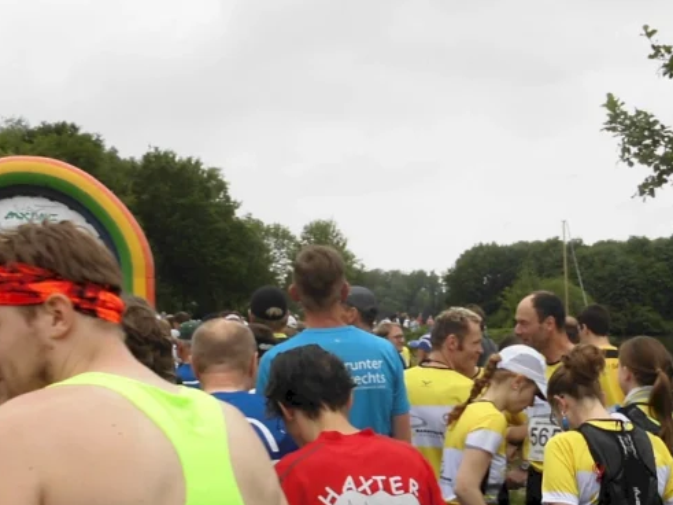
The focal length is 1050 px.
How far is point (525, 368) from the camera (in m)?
3.710
